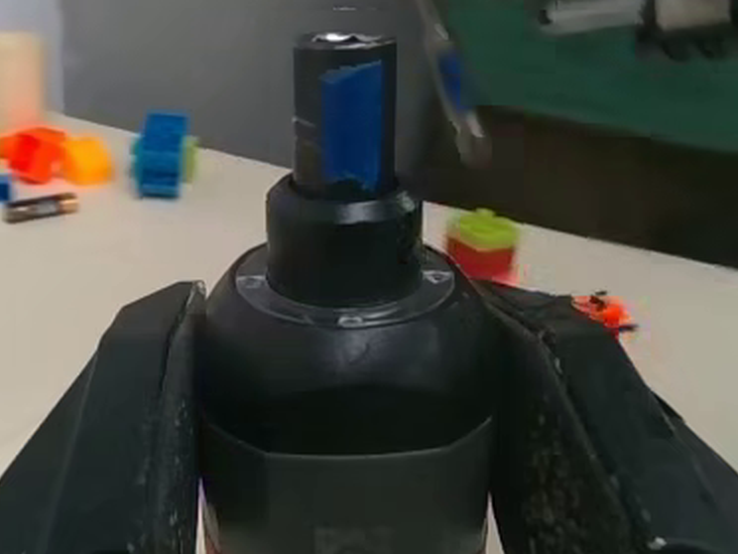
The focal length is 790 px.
1. Can you tell how far the surface at <248, 541> is from the camera?
86 mm.
2. Looking at this photo, what's the depth of the surface at <36, 4>?
831 mm.
3. Which is farther away in this picture, the surface at <36, 26> or the screwdriver seen at <342, 412>?
The surface at <36, 26>.
4. what is distance of the toy bricks seen at <74, 149> to the camera
631 mm.
